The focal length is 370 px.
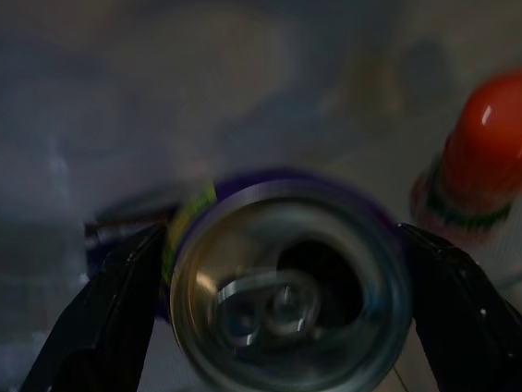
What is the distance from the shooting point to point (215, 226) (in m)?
0.089

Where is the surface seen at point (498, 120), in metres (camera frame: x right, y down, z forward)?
(0.073, -0.023, 0.113)

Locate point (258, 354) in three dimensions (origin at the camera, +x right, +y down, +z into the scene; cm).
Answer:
(-0.1, 3.8, 8.8)

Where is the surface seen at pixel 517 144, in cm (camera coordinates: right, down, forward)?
(7.7, -1.5, 11.2)

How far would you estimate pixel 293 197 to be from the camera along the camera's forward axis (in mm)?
88

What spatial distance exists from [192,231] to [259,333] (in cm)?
2.9

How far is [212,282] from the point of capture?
0.090 meters

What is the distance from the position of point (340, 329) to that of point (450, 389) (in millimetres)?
25

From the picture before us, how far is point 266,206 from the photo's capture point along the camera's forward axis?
0.294ft

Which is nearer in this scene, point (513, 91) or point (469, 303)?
point (469, 303)

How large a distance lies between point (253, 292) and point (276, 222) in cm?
1.7

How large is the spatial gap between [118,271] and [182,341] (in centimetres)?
2.3

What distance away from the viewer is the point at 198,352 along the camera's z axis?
0.086m

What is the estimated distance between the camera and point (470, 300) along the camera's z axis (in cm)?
7.3

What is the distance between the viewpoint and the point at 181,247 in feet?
0.295

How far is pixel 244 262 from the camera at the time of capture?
0.091 m

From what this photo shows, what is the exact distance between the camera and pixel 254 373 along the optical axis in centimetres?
8.7

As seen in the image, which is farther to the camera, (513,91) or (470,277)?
(513,91)

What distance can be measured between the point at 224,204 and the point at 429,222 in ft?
0.432
